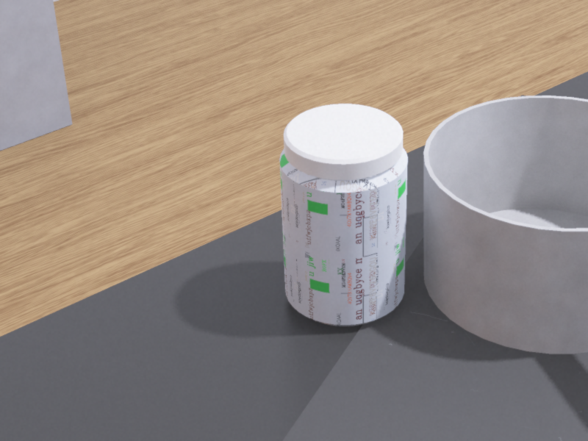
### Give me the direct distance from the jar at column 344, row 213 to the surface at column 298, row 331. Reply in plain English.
Measured in 3D, the distance from the jar at column 344, row 213 to the surface at column 298, row 331 is 0.098 m.

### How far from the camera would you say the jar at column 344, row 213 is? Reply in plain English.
The range from the camera to the jar at column 344, row 213 is 0.714 m.

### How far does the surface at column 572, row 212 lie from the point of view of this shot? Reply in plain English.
The camera's distance to the surface at column 572, row 212 comes out to 0.865 m.

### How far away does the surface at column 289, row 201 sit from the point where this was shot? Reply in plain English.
The camera sees the surface at column 289, row 201 at a depth of 0.731 m.

